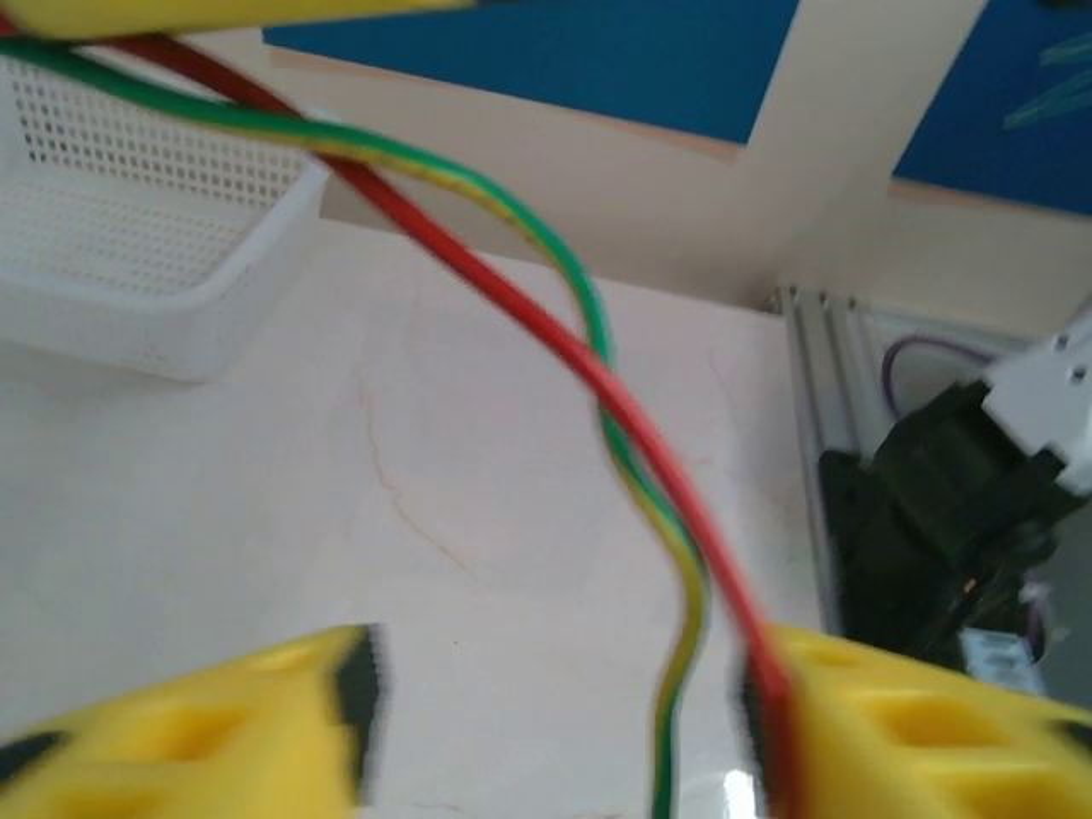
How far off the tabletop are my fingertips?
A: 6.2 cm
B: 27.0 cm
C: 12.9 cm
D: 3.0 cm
B
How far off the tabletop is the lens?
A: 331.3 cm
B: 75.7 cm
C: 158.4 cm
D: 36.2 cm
D
